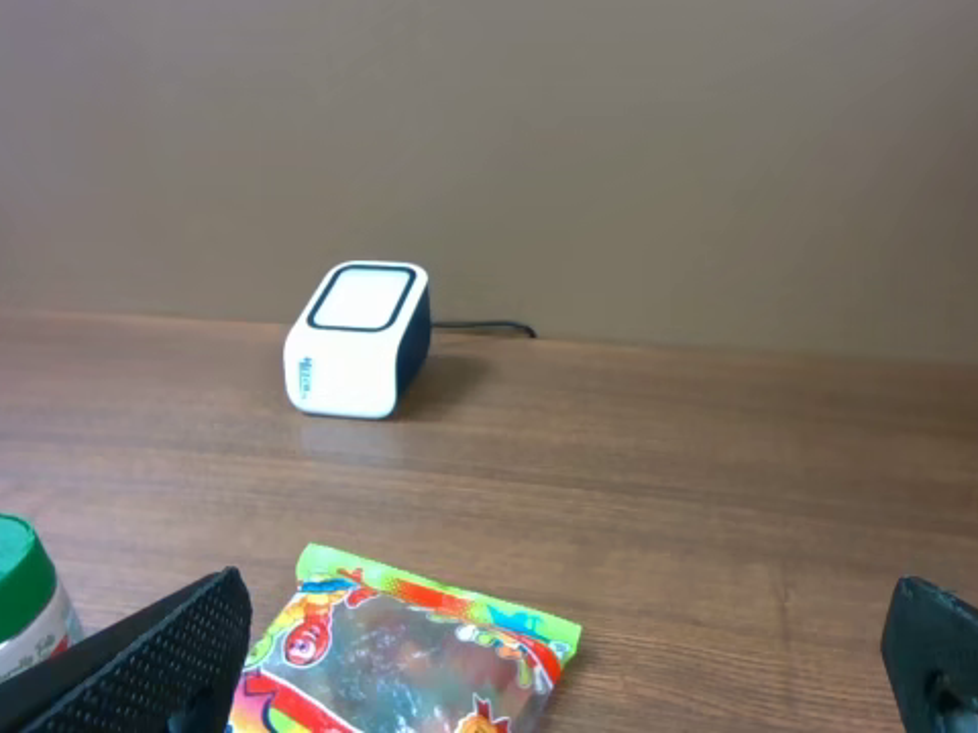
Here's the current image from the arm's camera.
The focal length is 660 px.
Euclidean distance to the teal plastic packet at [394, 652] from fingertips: 7.5 in
